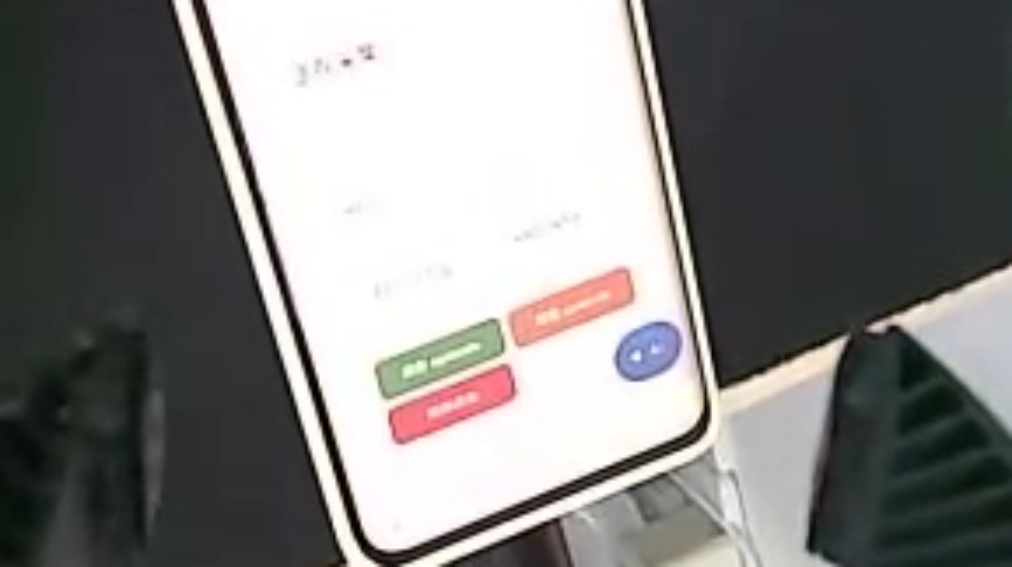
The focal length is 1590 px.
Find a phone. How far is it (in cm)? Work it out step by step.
Pixel: (404, 47)
Endpoints: (211, 135), (642, 10)
Span in the image = √((642 − 211)² + (135 − 10)²) = 449 px
True span ≈ 7.8 cm
Depth = focal length × true span ÷ span in the image = 1590 × 7.8 ÷ 449 = 27.6 cm
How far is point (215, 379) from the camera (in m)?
0.275
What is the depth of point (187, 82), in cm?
25.8
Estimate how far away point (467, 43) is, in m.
0.266
